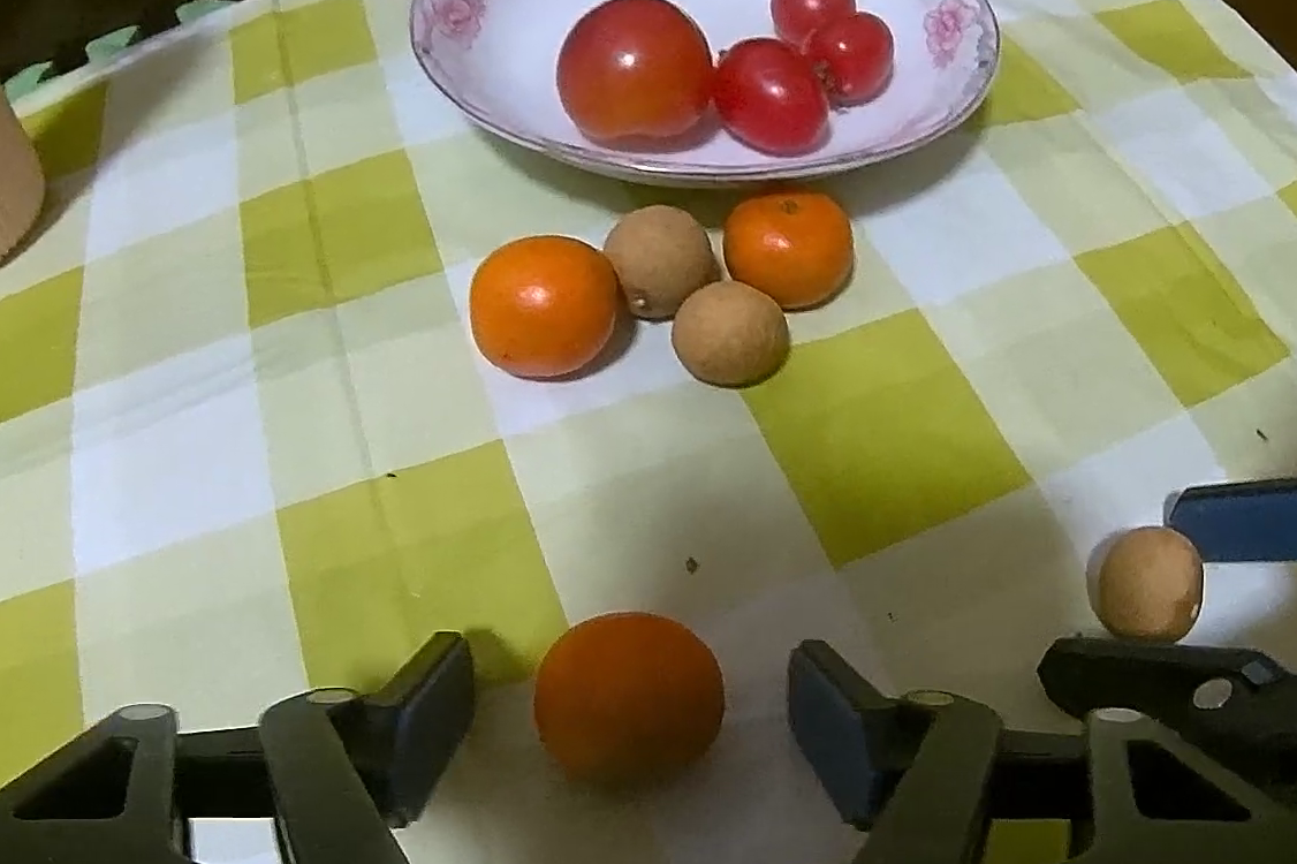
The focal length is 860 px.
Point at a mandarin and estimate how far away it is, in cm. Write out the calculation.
Location: (628, 692)
Opposite edges: (532, 705), (724, 695)
Apparent size = √((724 − 532)² + (705 − 695)²) = 192 px
Real size ≈ 3.2 cm
Distance from the camera = focal length × real size / apparent size = 860 × 3.2 / 192 = 14.3 cm
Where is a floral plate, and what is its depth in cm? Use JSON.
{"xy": [965, 25], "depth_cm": 22.7}
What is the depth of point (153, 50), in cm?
28.0
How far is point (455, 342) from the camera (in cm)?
20.4
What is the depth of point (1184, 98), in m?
0.253
